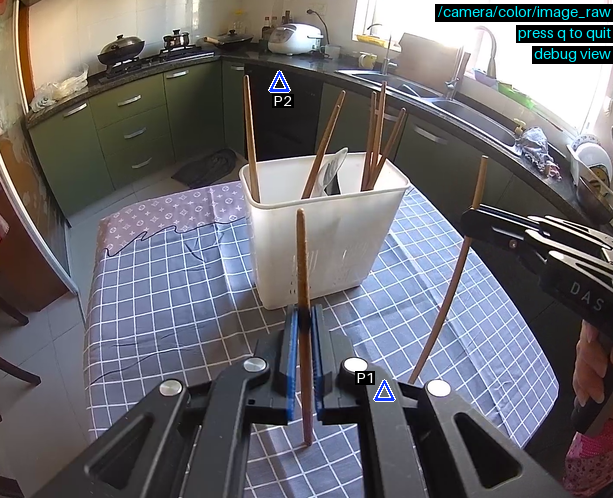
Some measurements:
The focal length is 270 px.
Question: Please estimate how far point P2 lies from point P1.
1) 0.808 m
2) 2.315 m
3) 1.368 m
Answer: 3

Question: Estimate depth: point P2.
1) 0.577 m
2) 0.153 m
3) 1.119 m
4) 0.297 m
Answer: 3

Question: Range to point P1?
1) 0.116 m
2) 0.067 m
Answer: 2

